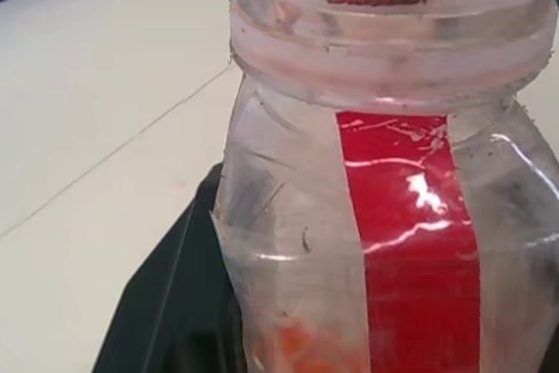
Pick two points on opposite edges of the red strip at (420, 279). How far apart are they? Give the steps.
Physical size ≈ 1.2 cm
Endpoints: (366, 286), (478, 273)
Size in the image = sqrt((478 - 366)^2 + (286 - 273)^2) = 113 px
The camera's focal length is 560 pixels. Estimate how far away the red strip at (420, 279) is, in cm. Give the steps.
Depth = focal length * physical size / size in the image = 560 * 1.2 / 113 = 5.9 cm
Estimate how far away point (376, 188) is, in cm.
5.9
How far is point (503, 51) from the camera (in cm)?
6.0
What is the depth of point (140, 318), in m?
0.061
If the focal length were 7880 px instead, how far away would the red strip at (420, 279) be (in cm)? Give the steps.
Depth = focal length * physical size / size in the image = 7880 * 1.2 / 113 = 83.7 cm
